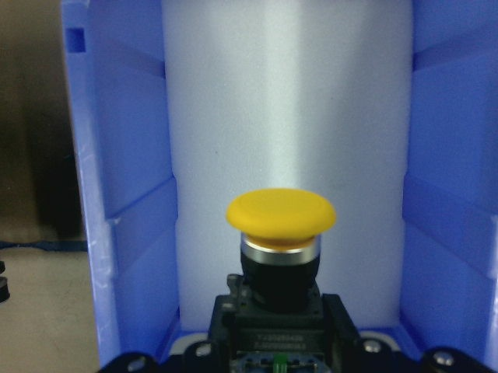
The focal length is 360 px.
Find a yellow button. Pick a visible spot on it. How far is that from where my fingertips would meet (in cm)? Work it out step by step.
Where the fingertips would meet: pixel (277, 316), depth ~ 16.0 cm
Yellow button: pixel (277, 214), depth ~ 13.6 cm
Ahead = object depth - fingertip depth = 13.6 - 16.0 = -2.4 cm
Right of the fingertips ~ -0.2 cm
Down from the fingertips ~ -4.7 cm
Straight-line distance = sqrt(ahead**2 + right**2 + down**2) = sqrt((-2.4)**2 + (-0.2)**2 + (-4.7)**2) = 5.3 cm
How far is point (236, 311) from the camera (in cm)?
14.0
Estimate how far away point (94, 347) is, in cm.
32.5
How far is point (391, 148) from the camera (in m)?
0.26
